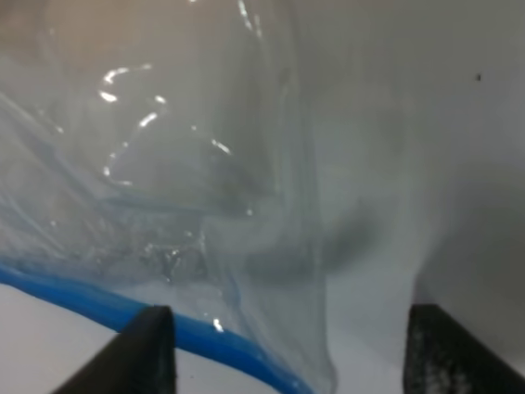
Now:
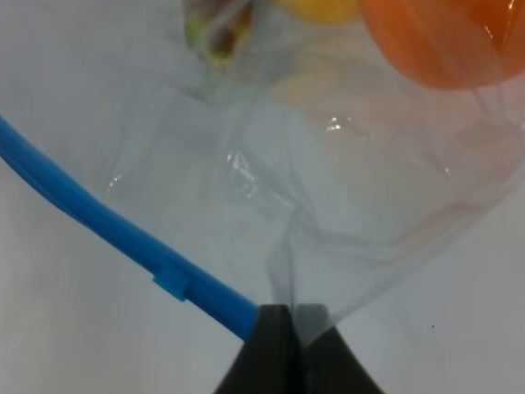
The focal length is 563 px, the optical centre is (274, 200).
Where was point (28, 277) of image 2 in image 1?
out of view
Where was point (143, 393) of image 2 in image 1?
out of view
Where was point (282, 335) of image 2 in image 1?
on the gripper
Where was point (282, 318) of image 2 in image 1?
on the gripper
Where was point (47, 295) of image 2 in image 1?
out of view
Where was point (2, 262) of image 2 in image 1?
out of view
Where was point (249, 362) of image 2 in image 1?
on the gripper
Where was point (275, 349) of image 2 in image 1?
on the gripper
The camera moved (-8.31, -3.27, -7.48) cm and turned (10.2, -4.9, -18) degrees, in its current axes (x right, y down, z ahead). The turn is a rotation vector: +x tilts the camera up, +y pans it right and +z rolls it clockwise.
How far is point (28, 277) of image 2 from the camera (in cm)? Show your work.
Match in image 1: out of view, so can't triangulate
Estimated depth ≈ 40.1 cm
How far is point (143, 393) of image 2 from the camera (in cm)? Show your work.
Match in image 1: out of view, so can't triangulate
Estimated depth ≈ 33.2 cm
